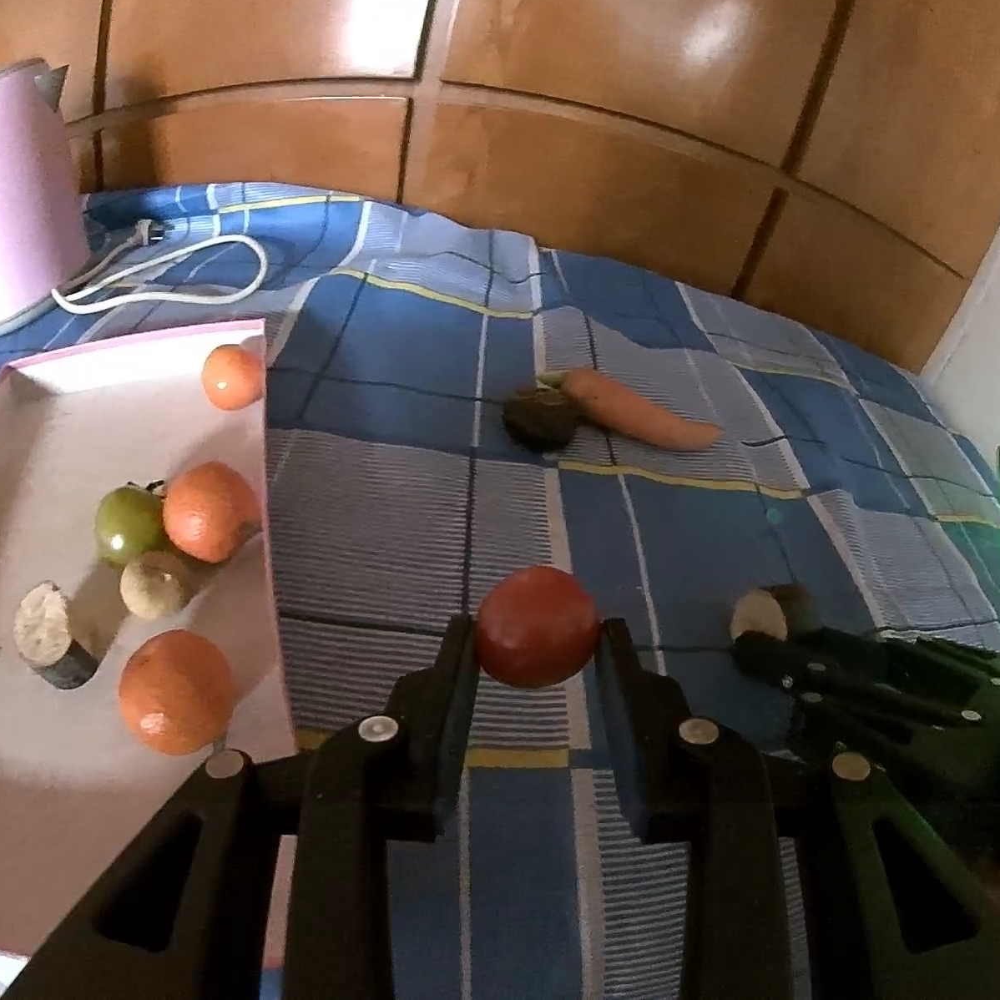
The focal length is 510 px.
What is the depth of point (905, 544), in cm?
29.3
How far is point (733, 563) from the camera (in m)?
0.245
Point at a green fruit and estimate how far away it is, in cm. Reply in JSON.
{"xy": [127, 525], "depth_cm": 14.7}
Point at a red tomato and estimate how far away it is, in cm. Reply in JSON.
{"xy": [537, 625], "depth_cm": 11.0}
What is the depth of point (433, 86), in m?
0.359
